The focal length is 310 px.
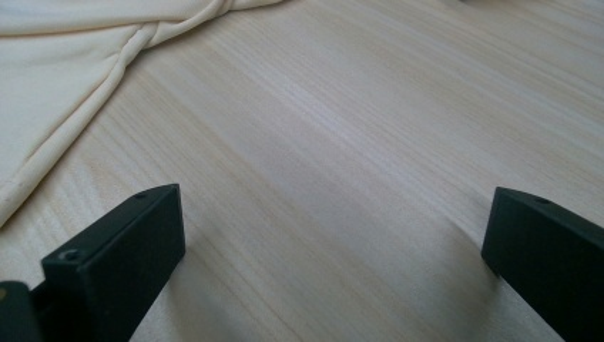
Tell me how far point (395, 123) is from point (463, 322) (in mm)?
69

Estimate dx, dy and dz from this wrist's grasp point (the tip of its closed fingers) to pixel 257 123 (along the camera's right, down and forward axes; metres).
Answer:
(-0.026, -0.025, 0.006)

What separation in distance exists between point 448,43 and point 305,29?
0.065 m

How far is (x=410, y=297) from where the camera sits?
8.8cm

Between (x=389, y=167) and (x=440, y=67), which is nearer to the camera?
(x=389, y=167)

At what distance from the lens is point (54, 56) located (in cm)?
12.6

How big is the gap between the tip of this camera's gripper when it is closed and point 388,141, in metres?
0.029

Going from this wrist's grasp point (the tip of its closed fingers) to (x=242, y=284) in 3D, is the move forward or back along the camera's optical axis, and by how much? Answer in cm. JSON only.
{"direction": "back", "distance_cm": 2.2}

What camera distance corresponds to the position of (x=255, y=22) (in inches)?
5.71

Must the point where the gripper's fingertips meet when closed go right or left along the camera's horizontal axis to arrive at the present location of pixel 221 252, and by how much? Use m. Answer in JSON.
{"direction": "left", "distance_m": 0.033}

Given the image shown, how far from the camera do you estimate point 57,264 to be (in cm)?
5.0

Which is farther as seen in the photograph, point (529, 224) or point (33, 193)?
point (33, 193)

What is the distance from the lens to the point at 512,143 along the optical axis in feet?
0.374

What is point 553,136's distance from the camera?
0.116m

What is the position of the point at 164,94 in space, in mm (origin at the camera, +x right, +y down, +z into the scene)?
(-55, -31, 125)

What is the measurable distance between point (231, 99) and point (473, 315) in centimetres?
11.0

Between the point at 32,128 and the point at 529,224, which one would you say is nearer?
the point at 529,224

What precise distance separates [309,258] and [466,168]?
0.064 m

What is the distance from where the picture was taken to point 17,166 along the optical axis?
4.26 inches

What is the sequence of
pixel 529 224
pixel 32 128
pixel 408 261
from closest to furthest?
pixel 529 224, pixel 408 261, pixel 32 128

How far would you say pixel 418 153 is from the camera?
0.367 feet

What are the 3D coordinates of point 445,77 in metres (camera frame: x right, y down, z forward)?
(0.060, -0.039, 0.129)

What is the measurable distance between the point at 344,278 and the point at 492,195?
5.8cm

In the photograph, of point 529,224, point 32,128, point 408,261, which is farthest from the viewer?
point 32,128

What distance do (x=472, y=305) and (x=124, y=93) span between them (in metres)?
0.145

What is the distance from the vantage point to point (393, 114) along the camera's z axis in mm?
120

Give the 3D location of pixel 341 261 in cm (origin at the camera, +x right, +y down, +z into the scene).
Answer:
(1.2, 2.7, 9.3)
